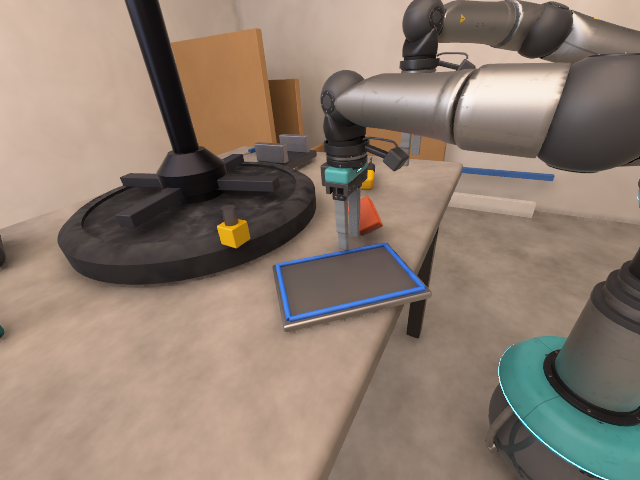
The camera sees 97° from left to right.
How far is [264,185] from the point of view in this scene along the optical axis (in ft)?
2.054

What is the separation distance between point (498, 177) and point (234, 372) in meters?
2.626

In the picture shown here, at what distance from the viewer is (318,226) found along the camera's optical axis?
63.8 centimetres

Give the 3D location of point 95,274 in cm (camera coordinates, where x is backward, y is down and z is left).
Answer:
(-49.6, 6.0, 38.9)

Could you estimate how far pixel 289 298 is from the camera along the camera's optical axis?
1.391 feet

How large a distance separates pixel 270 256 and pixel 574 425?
2.479 ft

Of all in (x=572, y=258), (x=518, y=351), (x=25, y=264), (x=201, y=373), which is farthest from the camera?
(x=572, y=258)

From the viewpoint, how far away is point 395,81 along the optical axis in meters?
0.310

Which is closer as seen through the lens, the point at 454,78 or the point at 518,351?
the point at 454,78

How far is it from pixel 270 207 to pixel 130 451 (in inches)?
17.35

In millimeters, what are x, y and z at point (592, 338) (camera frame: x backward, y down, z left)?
(-602, 207, -574)

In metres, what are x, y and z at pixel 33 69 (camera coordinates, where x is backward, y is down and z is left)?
(-1.676, -0.999, 1.678)

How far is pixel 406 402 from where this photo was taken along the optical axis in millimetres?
1081

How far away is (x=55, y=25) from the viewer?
5.635 ft

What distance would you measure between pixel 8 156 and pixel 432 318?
8.320 feet

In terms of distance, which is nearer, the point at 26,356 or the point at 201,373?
the point at 201,373

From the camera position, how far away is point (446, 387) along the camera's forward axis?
1.121 meters

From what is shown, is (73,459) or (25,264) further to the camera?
(25,264)

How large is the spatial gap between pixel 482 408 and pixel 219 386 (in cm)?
110.6

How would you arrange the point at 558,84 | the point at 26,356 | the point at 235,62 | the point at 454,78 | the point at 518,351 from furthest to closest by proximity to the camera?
the point at 235,62
the point at 518,351
the point at 26,356
the point at 454,78
the point at 558,84

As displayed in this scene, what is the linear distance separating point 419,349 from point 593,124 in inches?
48.81

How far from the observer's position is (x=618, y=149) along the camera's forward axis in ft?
0.681

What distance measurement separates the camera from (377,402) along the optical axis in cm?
108.8
